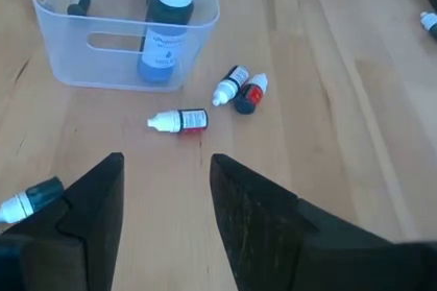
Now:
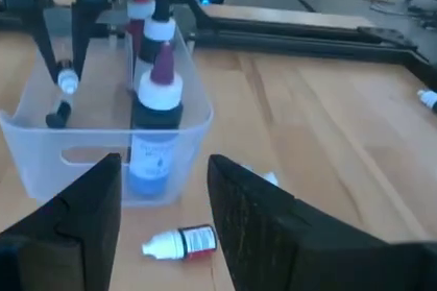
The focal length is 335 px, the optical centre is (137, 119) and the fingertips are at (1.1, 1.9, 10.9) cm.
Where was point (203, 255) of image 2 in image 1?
[195, 131]
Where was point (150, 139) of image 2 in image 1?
[162, 32]
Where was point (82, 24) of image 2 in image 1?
out of view
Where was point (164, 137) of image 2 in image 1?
[174, 31]
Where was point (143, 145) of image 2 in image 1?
[155, 37]
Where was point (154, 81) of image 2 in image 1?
out of view
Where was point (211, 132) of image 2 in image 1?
[215, 32]
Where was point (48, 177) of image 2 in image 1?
[73, 61]
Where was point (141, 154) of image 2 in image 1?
[153, 45]
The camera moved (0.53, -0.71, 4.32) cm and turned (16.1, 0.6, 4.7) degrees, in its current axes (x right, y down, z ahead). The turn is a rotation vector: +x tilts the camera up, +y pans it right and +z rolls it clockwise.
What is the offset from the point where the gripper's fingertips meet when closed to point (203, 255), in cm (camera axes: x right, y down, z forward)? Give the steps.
In image 1: (195, 131)
Lens distortion: small
With the camera's turn undone = (195, 131) rotated by (-16.1, -0.6, -4.7) degrees = (199, 224)
Parallax in y = 224 - 255 = -31 px
Pixels from centre = 224 - 119 = 105 px
Depth = (focal length · move down - pixels from centre · move ahead) / parallax = (335 · (-0.71) - 105 · 4.32) / (-31) = (-237.85 - 453.6) / (-31) = -691.45 / (-31) = 22.3 cm
Right of the camera = (x - centre x) · depth / focal length = (203 - 137) · 22.3 / 335 = 4.4 cm
Down from the camera = (y - centre y) · depth / focal length = (255 - 119) · 22.3 / 335 = 9.1 cm
Offset = (right, down, depth) - fingertips = (4.4, 9.1, 22.3) - (1.1, 1.9, 10.9) = (3.3, 7.2, 11.4) cm
Between the fingers? no
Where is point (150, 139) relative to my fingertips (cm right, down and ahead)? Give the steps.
In image 1: (162, 32)
Lens distortion: small, but the parallax is too slight for a reliable depth
Depth by eye ≈ 20.8 cm
Right of the camera = (x - centre x) · depth / focal length = (150 - 137) · 20.8 / 335 = 0.8 cm
Down from the camera = (y - centre y) · depth / focal length = (139 - 119) · 20.8 / 335 = 1.2 cm
Offset = (right, down, depth) - fingertips = (0.8, 1.2, 20.8) - (1.1, 1.9, 10.9) = (-0.3, -0.7, 9.9) cm
Between the fingers? no
